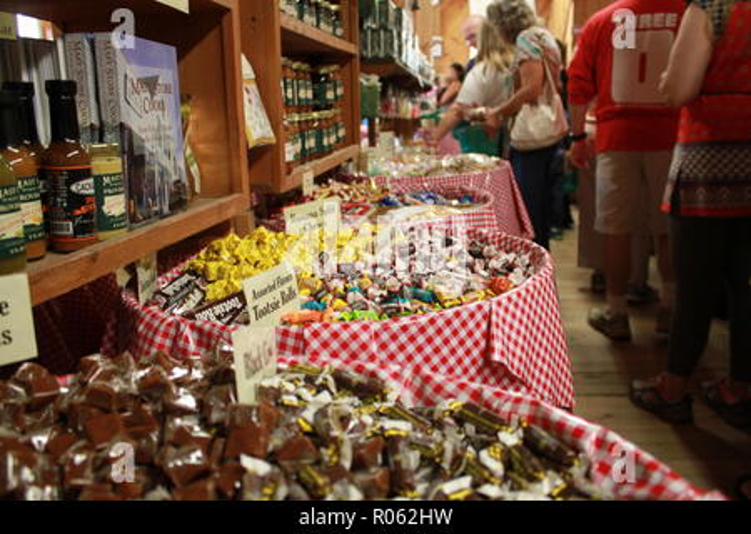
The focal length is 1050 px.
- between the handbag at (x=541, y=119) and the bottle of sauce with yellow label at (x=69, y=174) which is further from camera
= handbag
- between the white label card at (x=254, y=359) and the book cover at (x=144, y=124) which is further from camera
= book cover
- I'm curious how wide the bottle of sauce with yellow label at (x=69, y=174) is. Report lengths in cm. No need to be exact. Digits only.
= 5
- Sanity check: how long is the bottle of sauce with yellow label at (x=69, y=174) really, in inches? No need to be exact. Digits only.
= 8
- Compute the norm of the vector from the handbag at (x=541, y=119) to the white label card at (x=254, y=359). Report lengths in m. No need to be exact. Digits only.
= 2.78
